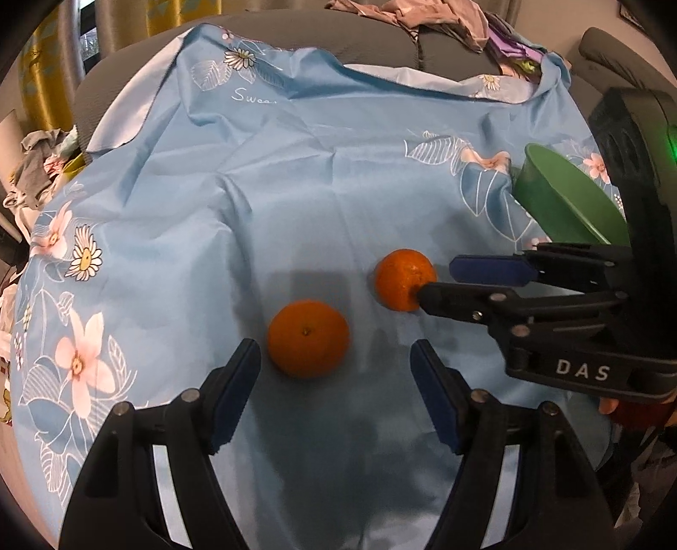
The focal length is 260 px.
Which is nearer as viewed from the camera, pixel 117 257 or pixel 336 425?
pixel 336 425

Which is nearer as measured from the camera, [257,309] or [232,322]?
[232,322]

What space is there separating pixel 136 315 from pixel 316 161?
0.206 metres

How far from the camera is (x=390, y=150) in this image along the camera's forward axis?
0.253 m

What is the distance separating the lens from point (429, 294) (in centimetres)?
13.0

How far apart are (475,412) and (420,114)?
473mm

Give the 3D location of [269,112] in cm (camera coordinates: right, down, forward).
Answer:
(-9.9, -23.6, 31.5)

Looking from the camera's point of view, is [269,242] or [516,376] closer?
[516,376]

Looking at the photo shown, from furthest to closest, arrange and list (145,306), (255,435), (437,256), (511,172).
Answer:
(511,172) > (437,256) > (145,306) > (255,435)

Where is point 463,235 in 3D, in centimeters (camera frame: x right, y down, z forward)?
(11.9, -3.8, 22.8)

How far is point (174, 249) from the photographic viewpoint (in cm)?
16.9

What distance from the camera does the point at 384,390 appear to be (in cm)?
14.7

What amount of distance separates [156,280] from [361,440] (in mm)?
187

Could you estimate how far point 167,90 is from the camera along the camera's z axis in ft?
0.974

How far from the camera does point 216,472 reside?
10.6 centimetres

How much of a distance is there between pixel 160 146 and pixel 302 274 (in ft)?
1.006

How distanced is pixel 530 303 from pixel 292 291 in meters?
0.147

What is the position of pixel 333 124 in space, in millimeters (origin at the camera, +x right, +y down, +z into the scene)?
(-7, -210, 322)

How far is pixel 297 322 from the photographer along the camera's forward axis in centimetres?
13.1

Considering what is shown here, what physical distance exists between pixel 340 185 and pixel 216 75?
13.68 inches

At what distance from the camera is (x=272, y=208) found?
22.7 centimetres

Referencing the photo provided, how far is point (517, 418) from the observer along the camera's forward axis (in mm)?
61

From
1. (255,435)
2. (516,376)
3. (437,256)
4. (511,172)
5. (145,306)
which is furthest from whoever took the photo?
(511,172)
